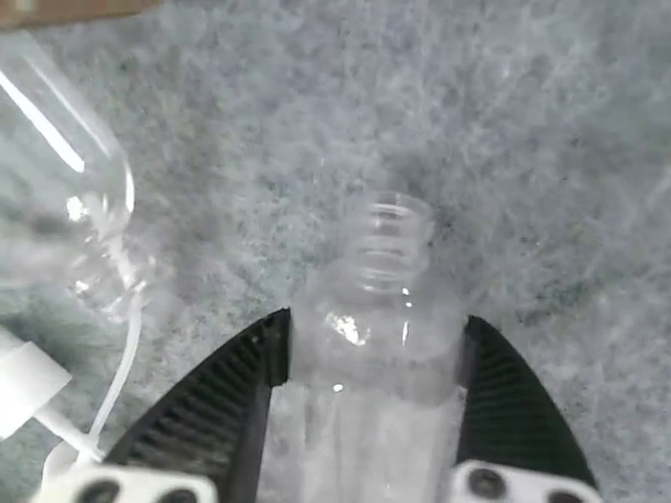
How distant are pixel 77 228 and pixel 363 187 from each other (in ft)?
0.25

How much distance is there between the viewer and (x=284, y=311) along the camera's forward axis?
128 millimetres

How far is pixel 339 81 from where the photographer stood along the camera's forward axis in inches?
4.28

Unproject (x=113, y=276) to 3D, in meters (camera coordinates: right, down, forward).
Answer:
(-0.065, 0.007, 0.134)

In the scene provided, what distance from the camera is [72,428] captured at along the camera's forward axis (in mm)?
144

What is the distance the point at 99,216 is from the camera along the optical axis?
12.5cm

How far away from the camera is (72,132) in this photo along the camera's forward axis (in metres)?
0.12

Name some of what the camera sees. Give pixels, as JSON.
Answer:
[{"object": "clear bottle", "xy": [386, 252]}]

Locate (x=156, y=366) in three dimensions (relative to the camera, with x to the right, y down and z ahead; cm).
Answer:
(-5.9, 3.6, 14.9)

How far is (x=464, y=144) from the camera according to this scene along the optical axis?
11.4 cm

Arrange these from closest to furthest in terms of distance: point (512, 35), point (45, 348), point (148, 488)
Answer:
1. point (148, 488)
2. point (512, 35)
3. point (45, 348)

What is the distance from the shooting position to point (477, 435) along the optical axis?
88 mm

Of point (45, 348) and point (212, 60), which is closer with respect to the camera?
point (212, 60)

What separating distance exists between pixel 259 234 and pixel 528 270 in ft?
0.24

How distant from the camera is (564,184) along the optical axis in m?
0.12

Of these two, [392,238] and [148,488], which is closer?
[148,488]

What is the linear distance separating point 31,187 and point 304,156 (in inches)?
2.80

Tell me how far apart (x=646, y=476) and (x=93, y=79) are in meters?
0.21
